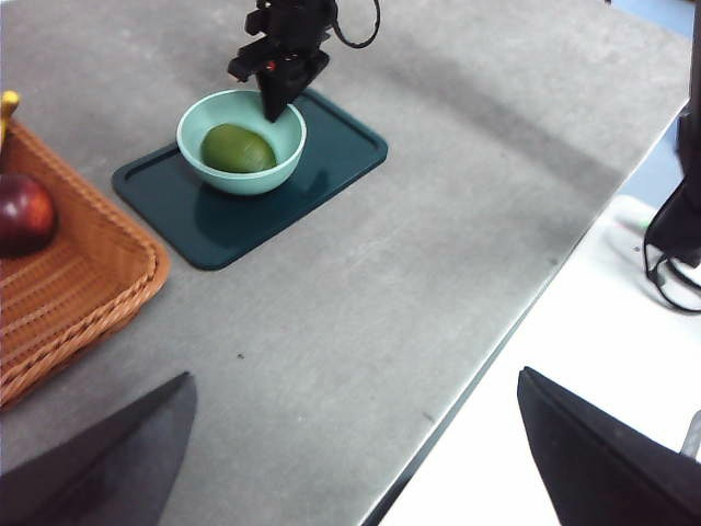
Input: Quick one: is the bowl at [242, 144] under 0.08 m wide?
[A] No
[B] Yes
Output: A
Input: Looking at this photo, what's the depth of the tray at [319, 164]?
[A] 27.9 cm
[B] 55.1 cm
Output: B
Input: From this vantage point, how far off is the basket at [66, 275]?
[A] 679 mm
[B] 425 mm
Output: B
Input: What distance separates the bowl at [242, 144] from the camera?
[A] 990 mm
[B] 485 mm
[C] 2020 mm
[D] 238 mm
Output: B
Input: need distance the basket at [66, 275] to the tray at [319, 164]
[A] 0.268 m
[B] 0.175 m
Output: A
